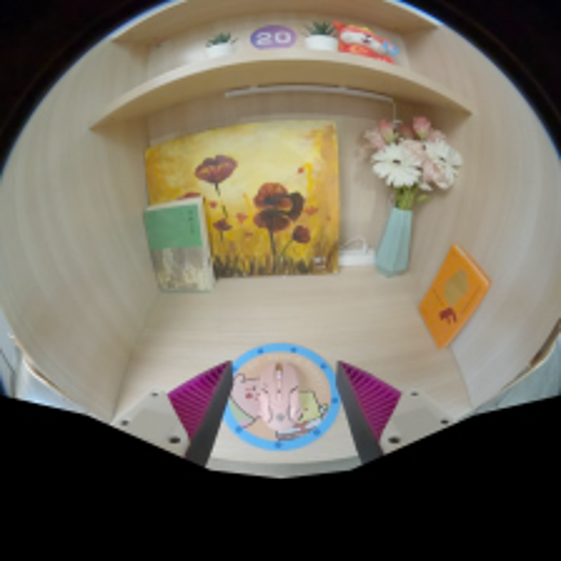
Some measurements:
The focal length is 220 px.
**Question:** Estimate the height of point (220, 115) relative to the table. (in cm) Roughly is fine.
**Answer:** 44 centimetres

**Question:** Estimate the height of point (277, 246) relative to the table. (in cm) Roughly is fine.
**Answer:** 9 centimetres

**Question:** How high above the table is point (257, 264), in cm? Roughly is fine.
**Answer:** 4 centimetres

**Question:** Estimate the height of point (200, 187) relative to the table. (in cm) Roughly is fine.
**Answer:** 25 centimetres

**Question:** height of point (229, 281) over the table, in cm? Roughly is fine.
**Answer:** 0 centimetres

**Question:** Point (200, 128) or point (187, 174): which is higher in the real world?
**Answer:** point (200, 128)

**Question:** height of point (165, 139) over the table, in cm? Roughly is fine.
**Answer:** 41 centimetres

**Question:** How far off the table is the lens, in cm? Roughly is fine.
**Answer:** 38 centimetres

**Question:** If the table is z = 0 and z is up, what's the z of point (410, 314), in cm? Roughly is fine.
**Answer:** 0 centimetres

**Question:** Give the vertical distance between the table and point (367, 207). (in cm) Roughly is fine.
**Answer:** 15 centimetres

